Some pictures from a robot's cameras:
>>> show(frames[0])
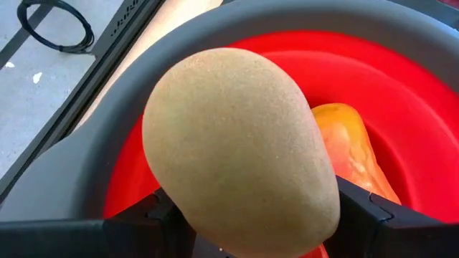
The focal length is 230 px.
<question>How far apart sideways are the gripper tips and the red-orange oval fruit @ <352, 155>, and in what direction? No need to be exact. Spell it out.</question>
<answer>Five centimetres to the right.</answer>
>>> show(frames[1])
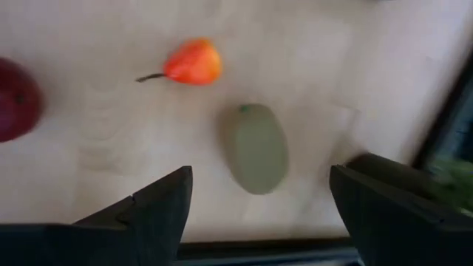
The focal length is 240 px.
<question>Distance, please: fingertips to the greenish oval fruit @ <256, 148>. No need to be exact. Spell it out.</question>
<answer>Six centimetres.</answer>
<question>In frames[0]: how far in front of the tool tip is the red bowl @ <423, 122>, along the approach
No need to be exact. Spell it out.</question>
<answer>Two centimetres.</answer>
